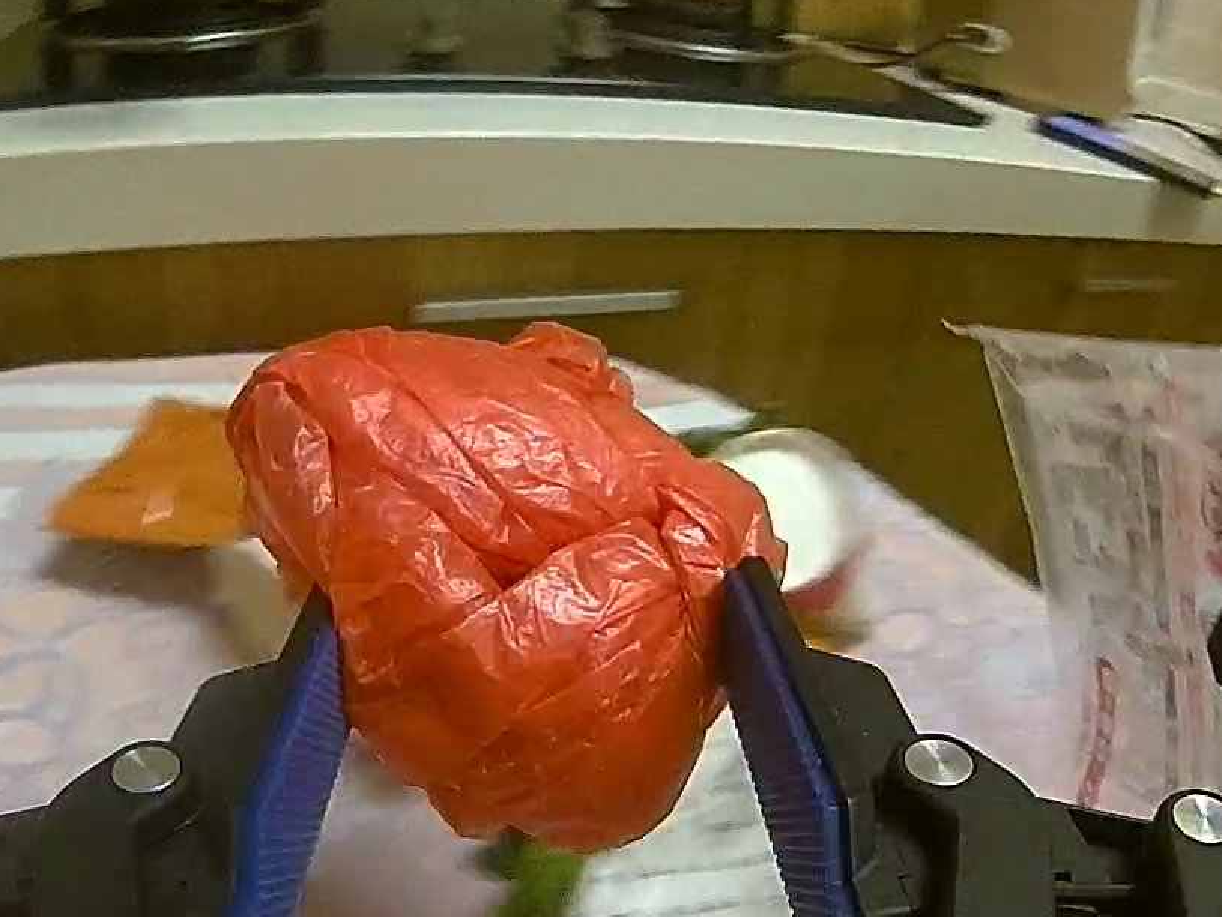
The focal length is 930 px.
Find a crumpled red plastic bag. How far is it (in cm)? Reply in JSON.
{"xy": [504, 570], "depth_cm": 11.2}
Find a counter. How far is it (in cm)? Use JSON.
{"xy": [248, 178], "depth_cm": 40.5}
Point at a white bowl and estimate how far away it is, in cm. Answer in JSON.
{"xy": [812, 508], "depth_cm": 26.9}
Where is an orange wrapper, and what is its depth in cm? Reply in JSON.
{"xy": [158, 486], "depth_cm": 30.8}
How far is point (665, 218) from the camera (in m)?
0.486
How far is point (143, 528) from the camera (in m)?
0.287
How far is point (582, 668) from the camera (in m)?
0.105
